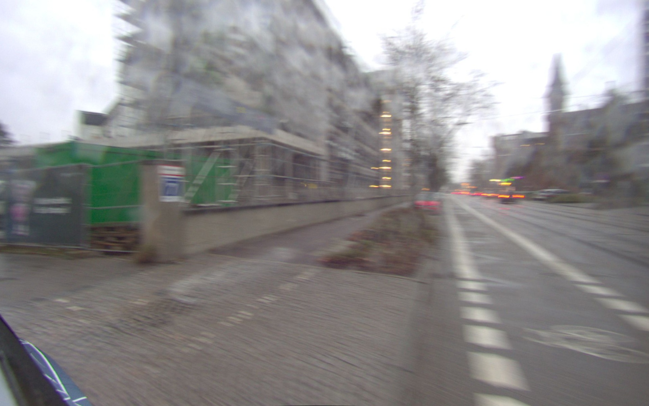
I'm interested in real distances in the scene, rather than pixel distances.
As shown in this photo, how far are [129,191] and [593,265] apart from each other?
12.0 metres

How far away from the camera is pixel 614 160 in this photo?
158 feet

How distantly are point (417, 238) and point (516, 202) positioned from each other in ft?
122

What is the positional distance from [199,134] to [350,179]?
103ft

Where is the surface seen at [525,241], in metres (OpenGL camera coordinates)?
(5.83, -1.07, -9.55)

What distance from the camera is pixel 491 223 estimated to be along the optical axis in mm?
15367

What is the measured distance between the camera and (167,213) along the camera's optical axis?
658 centimetres

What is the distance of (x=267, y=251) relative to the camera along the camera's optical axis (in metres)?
8.03

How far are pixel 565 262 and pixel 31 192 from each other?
1197 cm

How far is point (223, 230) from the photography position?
27.8ft

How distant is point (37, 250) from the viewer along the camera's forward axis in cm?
805

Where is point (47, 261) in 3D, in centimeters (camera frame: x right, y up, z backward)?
(-550, -117, -683)

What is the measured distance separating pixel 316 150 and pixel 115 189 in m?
23.0

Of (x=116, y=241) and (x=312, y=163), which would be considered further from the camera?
(x=312, y=163)

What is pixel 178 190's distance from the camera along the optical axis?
22.4 ft

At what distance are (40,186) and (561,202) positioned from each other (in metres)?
48.2

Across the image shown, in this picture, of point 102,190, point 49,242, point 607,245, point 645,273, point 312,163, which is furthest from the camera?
point 312,163

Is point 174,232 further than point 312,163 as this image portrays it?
No

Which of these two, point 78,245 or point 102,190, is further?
point 102,190

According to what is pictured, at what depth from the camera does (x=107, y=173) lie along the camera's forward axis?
1009 cm

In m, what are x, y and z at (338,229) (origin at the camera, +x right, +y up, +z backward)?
(0.71, -1.00, -12.49)

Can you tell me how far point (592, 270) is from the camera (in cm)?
591

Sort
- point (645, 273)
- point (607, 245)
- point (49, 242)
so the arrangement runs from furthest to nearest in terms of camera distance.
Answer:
1. point (607, 245)
2. point (49, 242)
3. point (645, 273)
